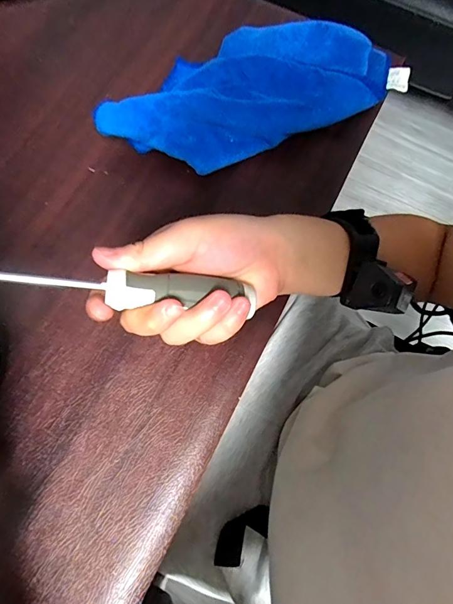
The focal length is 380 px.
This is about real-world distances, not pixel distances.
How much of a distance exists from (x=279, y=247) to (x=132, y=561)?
0.836ft

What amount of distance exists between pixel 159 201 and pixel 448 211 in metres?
1.241

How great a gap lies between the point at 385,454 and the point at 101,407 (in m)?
0.235

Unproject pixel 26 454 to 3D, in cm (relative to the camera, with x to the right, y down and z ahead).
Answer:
(-16.1, 12.2, 30.9)

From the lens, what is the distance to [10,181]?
38.4cm

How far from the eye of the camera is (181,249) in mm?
218

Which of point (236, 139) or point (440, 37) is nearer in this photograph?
point (236, 139)

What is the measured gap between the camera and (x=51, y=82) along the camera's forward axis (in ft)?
1.408

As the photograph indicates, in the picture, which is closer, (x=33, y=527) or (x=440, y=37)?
(x=33, y=527)

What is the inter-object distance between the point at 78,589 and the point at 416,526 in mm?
240

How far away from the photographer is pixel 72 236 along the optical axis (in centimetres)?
37.1

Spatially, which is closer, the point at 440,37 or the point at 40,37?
the point at 40,37

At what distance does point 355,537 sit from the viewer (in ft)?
0.922

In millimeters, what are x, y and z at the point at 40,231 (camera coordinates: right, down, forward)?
(-178, -67, 369)

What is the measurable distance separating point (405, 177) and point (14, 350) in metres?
1.350

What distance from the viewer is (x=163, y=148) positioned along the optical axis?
14.69 inches

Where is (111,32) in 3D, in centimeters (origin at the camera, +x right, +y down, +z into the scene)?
(-13.6, -31.8, 45.4)

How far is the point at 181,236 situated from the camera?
0.217 metres

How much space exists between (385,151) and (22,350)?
1.376 meters

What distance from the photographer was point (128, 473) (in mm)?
306

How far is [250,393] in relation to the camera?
1.712 feet

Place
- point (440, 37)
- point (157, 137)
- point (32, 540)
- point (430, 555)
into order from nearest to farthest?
point (430, 555)
point (32, 540)
point (157, 137)
point (440, 37)

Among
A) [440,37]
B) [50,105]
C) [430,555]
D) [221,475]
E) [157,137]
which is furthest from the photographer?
[440,37]
